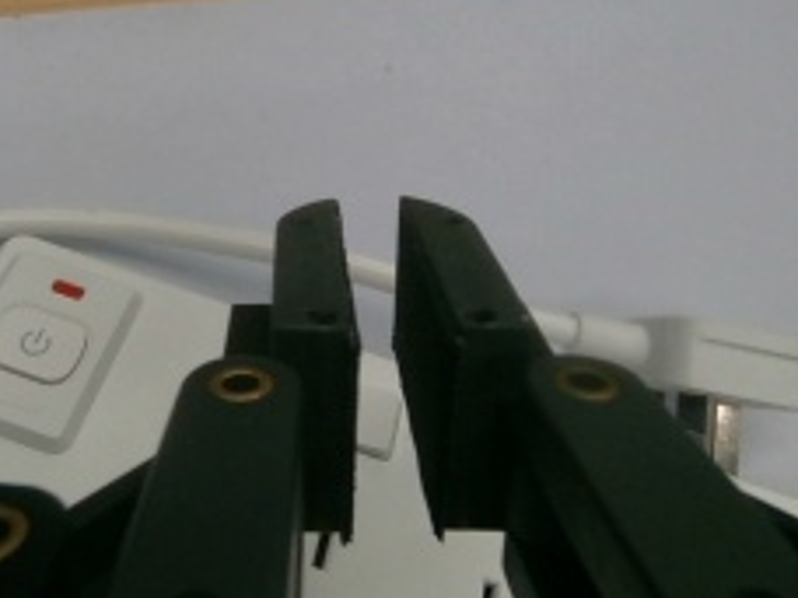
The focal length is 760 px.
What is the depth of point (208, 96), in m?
0.239
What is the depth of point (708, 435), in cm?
17.3
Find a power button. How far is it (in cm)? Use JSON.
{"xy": [36, 340], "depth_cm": 14.9}
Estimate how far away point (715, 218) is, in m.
0.245
